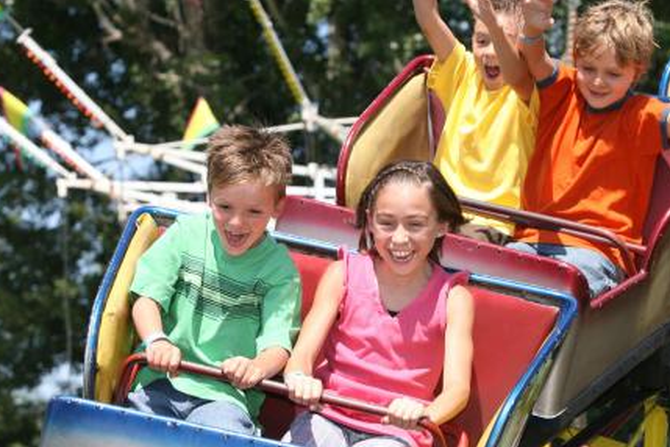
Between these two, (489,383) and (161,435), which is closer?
(161,435)

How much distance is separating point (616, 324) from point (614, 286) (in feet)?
0.50

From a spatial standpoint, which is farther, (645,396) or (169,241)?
(645,396)

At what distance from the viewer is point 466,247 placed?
30.8 feet

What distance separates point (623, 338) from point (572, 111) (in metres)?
0.96

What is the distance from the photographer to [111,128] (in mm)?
22636

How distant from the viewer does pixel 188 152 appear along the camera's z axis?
22619mm

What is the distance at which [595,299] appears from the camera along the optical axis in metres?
9.29

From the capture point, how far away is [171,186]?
2227 centimetres

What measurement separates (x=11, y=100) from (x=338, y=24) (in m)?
13.4

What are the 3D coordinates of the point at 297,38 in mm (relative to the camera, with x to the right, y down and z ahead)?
(-429, -2117, 36534)

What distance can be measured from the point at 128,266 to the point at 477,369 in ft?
3.31

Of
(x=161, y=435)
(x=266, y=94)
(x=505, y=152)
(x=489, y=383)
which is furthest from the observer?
(x=266, y=94)

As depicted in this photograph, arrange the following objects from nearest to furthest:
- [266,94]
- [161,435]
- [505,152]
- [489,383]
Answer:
[161,435], [489,383], [505,152], [266,94]

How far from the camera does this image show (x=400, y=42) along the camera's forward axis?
33.7m

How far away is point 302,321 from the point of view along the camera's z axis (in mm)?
9341

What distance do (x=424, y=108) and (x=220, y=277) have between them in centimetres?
304

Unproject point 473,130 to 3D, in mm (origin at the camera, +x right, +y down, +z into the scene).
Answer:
(454, -304, 10440)

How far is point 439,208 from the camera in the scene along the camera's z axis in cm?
832

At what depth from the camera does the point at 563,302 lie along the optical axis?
338 inches

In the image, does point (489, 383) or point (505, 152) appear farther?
point (505, 152)

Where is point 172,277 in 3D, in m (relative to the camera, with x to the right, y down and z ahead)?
(-0.43, 0.14, 8.52)

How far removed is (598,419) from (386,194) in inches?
113
